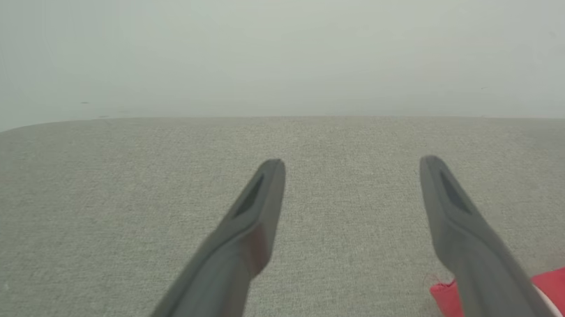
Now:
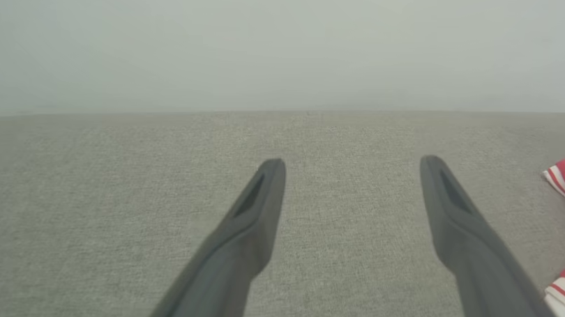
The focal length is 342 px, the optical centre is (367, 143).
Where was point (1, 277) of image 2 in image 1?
[122, 237]
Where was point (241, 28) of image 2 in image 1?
[288, 44]
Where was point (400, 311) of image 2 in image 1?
[424, 273]
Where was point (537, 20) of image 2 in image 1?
[559, 32]
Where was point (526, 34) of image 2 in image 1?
[548, 45]
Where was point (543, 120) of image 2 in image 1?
[561, 125]
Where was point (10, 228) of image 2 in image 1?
[123, 203]
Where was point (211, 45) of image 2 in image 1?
[262, 59]
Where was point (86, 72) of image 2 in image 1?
[157, 82]
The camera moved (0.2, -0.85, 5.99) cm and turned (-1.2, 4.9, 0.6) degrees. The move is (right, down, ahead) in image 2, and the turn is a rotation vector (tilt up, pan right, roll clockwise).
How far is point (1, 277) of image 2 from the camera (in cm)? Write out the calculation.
Match in image 1: (122, 237)
Lens distortion: too large to triangulate
Depth by eye ≈ 19.2 cm
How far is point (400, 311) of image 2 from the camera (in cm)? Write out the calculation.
Match in image 1: (424, 273)
Lens distortion: small
Corrected for the turn = (424, 273) rotated by (1.2, -4.9, -0.6) degrees = (395, 263)
Shift in y = 263 - 311 = -48 px
Pixels from centre = 263 - 143 = 120 px
Depth = (focal length × move down - pixels from centre × move ahead) / shift = (342 × (-0.85) - 120 × 5.99) / (-48) = (-290.7 - 718.8) / (-48) = -1009.5 / (-48) = 21.0 cm
